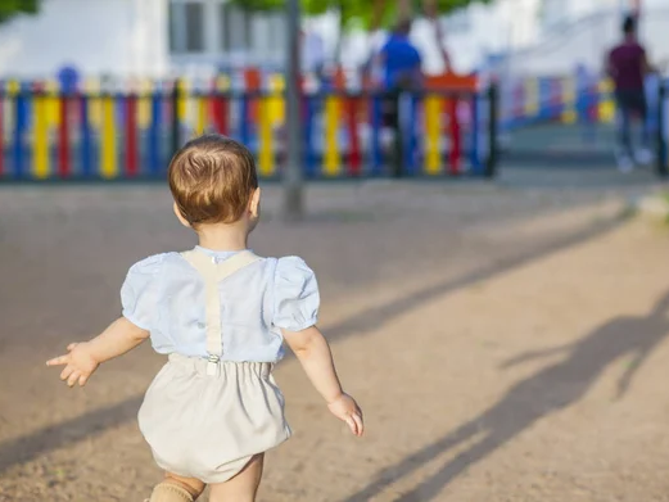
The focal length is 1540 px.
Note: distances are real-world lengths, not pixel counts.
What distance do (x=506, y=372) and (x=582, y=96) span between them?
22.4 m

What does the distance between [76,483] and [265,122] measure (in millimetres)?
12533

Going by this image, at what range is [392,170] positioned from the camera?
671 inches

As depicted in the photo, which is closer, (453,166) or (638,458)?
(638,458)

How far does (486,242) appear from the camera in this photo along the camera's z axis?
36.9 ft

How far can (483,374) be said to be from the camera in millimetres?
6685

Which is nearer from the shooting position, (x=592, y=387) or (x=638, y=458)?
(x=638, y=458)

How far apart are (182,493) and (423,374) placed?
10.1ft

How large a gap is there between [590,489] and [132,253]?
624 centimetres

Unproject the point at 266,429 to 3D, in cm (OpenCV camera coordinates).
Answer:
(-16, 42, 358)

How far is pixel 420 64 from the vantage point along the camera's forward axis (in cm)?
1742

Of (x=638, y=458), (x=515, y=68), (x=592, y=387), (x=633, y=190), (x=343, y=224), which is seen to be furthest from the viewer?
(x=515, y=68)

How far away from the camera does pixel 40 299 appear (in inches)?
340

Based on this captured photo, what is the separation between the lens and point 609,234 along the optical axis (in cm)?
1162

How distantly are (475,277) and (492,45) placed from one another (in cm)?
5262

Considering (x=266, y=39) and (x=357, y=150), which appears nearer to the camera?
(x=357, y=150)

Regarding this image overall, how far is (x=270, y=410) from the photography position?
11.8ft

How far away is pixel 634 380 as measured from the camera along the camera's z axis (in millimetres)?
6553

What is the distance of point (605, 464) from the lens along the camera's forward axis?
5.12 meters

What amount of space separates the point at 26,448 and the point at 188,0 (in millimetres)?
40664

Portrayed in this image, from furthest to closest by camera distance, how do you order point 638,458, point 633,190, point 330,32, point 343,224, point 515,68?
point 330,32, point 515,68, point 633,190, point 343,224, point 638,458

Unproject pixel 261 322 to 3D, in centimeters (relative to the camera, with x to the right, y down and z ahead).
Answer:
(-17, 17, 359)

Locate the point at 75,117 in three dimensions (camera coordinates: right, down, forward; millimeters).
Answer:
(-3396, -1748, 20118)
